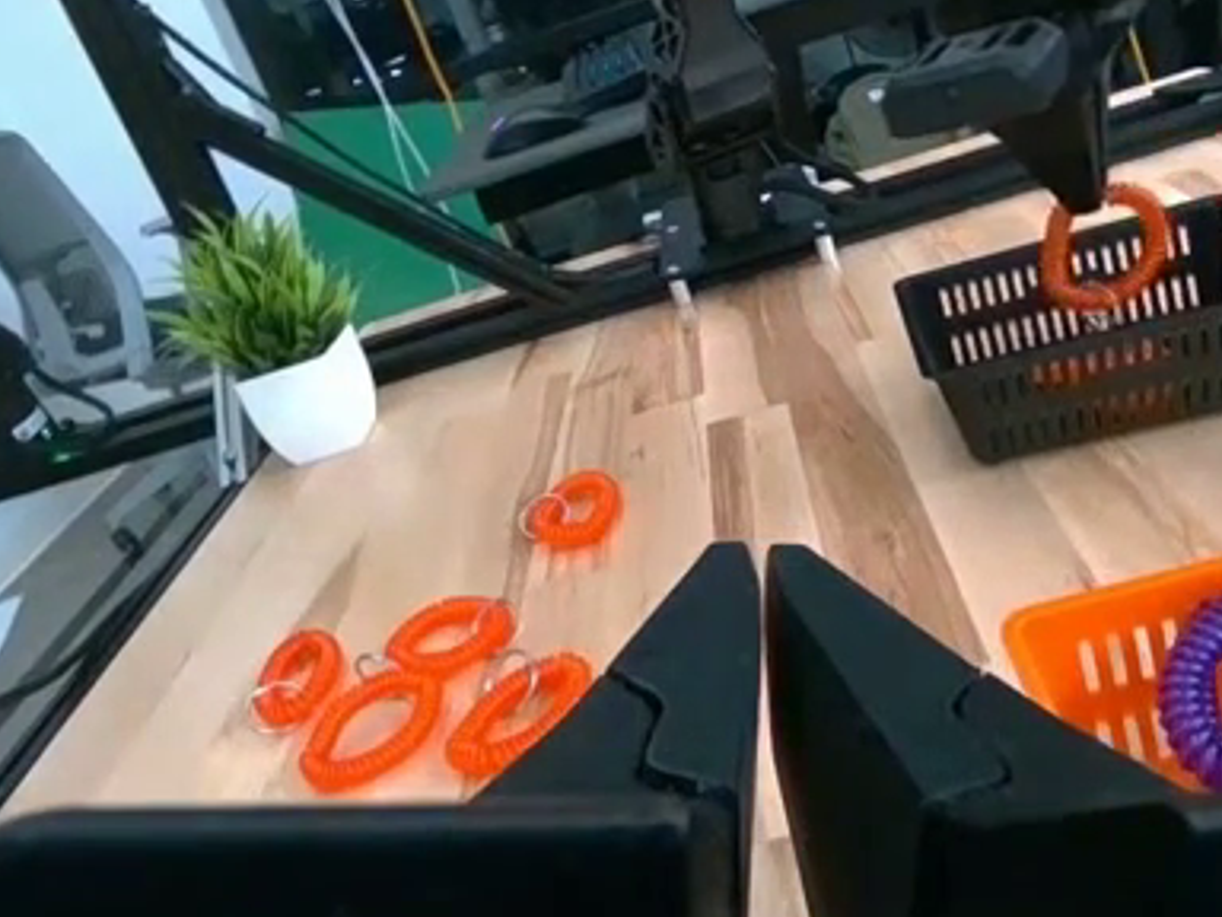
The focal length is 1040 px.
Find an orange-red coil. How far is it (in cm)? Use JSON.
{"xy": [332, 775], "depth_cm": 37.7}
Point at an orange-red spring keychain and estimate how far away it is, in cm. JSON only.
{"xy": [574, 514], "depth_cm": 51.0}
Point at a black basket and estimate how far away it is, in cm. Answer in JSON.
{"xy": [1054, 377], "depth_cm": 40.8}
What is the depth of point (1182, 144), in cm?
71.7
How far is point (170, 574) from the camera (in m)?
0.598
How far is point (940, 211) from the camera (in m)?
0.743
